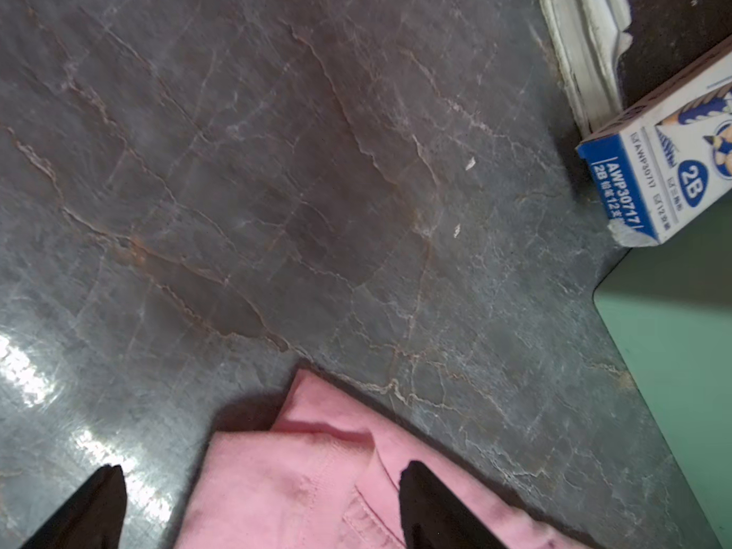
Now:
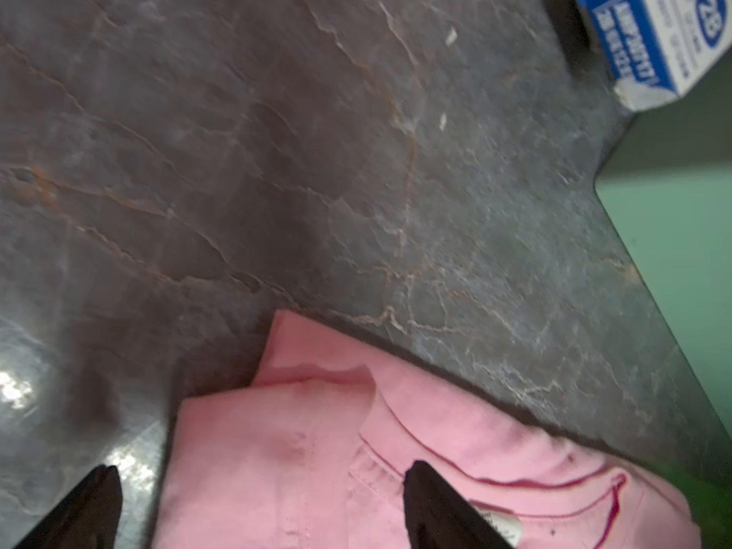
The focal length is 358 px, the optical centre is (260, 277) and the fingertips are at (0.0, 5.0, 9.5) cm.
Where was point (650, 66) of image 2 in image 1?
[636, 215]
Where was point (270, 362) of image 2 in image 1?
[289, 413]
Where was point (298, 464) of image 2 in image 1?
[301, 503]
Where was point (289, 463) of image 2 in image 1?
[294, 501]
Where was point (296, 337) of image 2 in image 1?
[313, 394]
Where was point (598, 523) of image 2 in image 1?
out of view
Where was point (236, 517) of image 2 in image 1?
[244, 538]
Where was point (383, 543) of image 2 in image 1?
out of view
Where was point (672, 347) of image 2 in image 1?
[666, 455]
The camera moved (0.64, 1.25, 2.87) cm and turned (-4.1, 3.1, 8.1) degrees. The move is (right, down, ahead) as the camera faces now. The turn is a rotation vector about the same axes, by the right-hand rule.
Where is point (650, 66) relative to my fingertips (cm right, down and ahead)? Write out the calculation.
Same point in image 1: (636, 215)
Lens distortion: small, but non-square pixels can throw off triangulation
Depth by eye ≈ 12.3 cm
Right of the camera ≈ 13.5 cm
Down from the camera ≈ -6.8 cm
Offset = (right, down, depth) - fingertips = (13.5, -6.8, 12.3) - (0.0, 5.0, 9.5) = (13.5, -11.8, 2.8) cm
Would the fingertips close on that exact spot? no
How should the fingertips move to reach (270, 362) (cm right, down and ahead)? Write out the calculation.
Same point in image 1: (289, 413)
Lens distortion: small, but non-square pixels can throw off triangulation
Depth by eye ≈ 11.8 cm
Right of the camera ≈ 0.3 cm
Down from the camera ≈ 2.6 cm
Offset = (right, down, depth) - fingertips = (0.3, 2.6, 11.8) - (0.0, 5.0, 9.5) = (0.3, -2.4, 2.3) cm
Would the fingertips close on that exact spot? no
